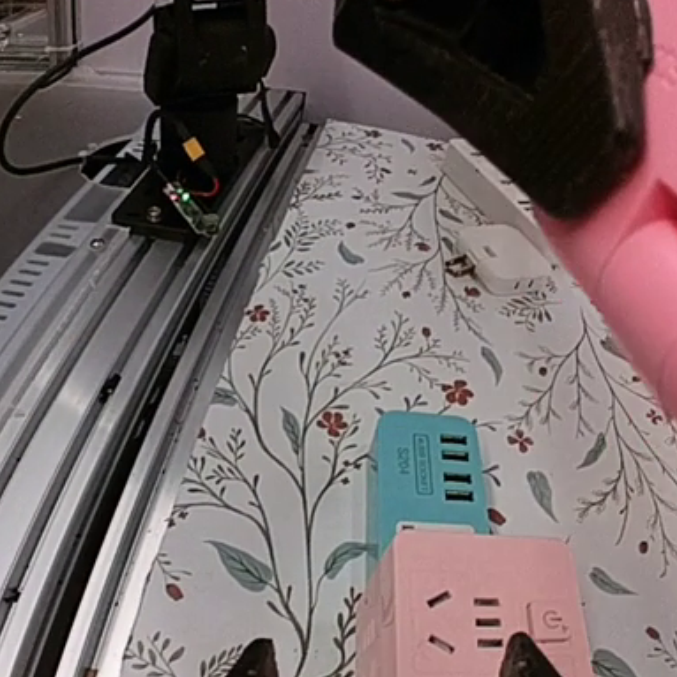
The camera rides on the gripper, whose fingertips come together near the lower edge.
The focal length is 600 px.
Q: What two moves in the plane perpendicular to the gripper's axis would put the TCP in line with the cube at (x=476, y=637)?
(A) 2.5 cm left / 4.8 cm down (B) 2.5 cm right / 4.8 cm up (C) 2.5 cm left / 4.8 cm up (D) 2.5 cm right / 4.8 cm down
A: (D) 2.5 cm right / 4.8 cm down
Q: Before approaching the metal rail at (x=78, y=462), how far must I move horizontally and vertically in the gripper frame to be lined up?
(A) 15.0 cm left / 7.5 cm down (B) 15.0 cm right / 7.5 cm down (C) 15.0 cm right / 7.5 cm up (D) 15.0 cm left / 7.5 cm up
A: (A) 15.0 cm left / 7.5 cm down
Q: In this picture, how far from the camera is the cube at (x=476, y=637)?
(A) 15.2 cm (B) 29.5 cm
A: (A) 15.2 cm
